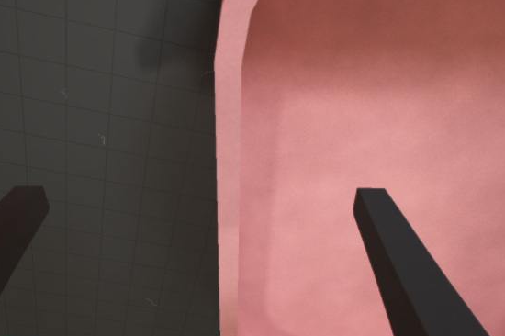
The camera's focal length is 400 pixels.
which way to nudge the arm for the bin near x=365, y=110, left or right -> right
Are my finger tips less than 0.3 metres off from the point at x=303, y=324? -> Yes
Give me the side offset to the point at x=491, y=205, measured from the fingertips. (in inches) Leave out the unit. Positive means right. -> +5.0
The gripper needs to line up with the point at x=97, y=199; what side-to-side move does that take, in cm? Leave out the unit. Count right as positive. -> -5.6
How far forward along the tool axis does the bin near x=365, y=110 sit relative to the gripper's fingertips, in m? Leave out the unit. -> 0.067
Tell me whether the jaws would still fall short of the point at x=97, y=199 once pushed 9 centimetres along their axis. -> No
